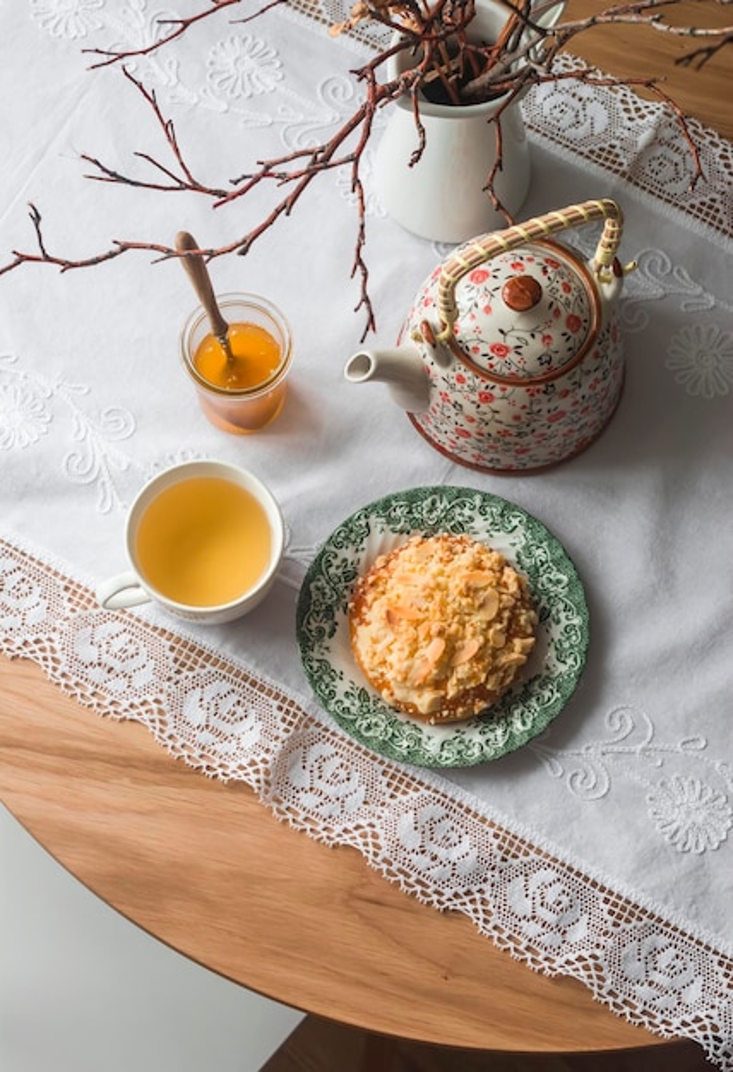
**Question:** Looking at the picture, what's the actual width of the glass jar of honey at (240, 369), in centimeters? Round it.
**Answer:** About 7 centimeters across.

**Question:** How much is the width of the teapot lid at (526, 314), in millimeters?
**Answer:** The teapot lid at (526, 314): about 87 millimeters.

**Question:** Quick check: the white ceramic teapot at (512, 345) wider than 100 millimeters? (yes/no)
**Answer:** Yes.

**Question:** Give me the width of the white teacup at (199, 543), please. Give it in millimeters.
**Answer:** About 97 millimeters.

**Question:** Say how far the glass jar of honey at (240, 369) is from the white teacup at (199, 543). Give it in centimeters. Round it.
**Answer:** I'd say 12 centimeters.

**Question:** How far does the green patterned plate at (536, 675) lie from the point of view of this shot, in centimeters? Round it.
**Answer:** Maybe 107 centimeters.

